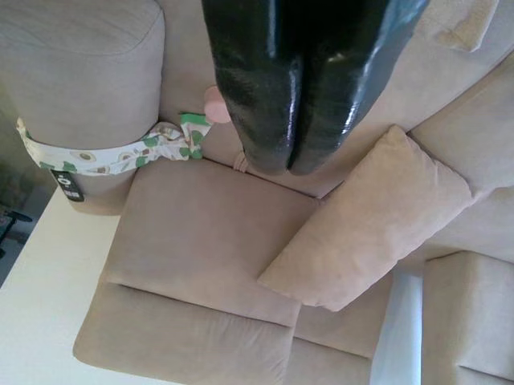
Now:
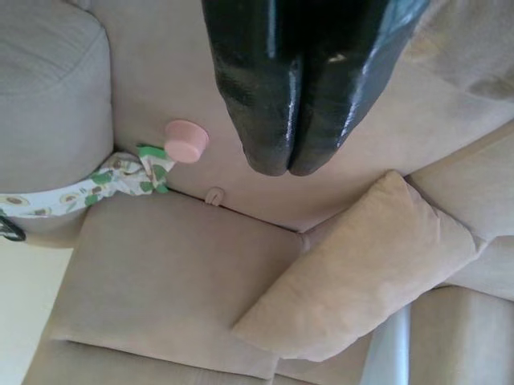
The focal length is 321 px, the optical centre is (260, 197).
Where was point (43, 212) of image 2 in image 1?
[104, 170]
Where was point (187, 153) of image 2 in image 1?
[223, 114]
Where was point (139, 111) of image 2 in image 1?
[183, 80]
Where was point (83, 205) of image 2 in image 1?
[134, 166]
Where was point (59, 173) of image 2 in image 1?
[121, 132]
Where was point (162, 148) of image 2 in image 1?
[201, 113]
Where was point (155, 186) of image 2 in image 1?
[192, 152]
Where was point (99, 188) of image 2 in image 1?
[148, 151]
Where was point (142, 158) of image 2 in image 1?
[182, 125]
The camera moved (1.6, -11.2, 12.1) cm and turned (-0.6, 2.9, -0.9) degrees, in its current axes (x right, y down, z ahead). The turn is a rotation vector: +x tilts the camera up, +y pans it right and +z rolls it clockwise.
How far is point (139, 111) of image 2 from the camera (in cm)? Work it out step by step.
Match in image 1: (183, 80)
Lens distortion: small
With the camera's turn undone = (183, 80) rotated by (0.6, -2.9, 0.9) degrees = (167, 73)
Disparity in y = 73 - 111 = -38 px
Pixels from centre = 73 - 197 = -124 px
Depth = (focal length * move down - pixels from centre * move ahead) / disparity = (321 * (-11.2) - (-124) * 12.1) / (-38) = (-3595.2 - (-1500.4)) / (-38) = -2094.8 / (-38) = 55.1 cm
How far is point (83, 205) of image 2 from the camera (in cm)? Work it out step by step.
Match in image 1: (134, 166)
Lens distortion: small
With the camera's turn undone = (134, 166) rotated by (0.6, -2.9, 0.9) degrees = (115, 160)
Disparity in y = 160 - 205 = -45 px
Pixels from centre = 160 - 197 = -37 px
Depth = (focal length * move down - pixels from centre * move ahead) / disparity = (321 * (-11.2) - (-37) * 12.1) / (-45) = (-3595.2 - (-447.7)) / (-45) = -3147.5 / (-45) = 69.9 cm
